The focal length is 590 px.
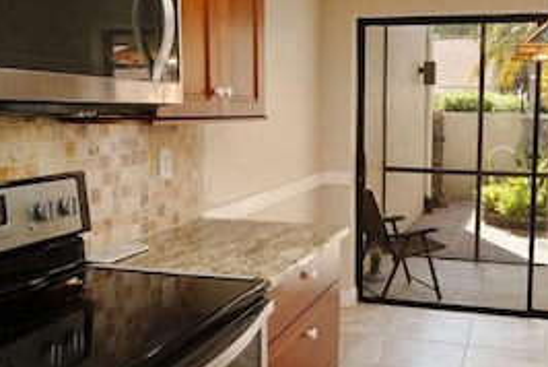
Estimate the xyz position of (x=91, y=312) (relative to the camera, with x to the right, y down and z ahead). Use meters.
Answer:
(-0.41, 0.30, 1.48)

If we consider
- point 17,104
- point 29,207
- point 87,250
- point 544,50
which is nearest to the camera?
point 17,104

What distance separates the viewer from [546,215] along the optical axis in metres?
4.06

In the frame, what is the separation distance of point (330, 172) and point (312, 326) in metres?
2.08

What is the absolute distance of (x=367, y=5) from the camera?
12.5ft

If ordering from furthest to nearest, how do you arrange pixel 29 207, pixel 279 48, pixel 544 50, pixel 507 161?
pixel 507 161
pixel 279 48
pixel 544 50
pixel 29 207

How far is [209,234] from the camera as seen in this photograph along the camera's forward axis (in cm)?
231

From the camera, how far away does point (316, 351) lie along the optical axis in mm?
2148

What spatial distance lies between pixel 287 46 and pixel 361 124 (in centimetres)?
87

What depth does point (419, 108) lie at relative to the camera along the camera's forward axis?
435cm

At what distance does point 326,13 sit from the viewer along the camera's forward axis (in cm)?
395

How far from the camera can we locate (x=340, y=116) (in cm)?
399

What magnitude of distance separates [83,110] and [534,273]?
3607mm

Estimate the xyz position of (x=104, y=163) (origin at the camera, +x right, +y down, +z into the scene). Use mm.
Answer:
(-538, -66, 2077)

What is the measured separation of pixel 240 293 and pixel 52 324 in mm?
416

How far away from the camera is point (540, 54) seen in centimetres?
276

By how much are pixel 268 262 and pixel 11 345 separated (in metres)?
0.74

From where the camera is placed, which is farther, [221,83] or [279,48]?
[279,48]

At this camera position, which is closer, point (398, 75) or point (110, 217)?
point (110, 217)

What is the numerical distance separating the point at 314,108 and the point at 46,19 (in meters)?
2.80

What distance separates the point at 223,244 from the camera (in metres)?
2.12

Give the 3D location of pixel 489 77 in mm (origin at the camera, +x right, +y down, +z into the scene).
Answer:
(1513, -741, 3912)

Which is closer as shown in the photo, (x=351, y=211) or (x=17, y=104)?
(x=17, y=104)
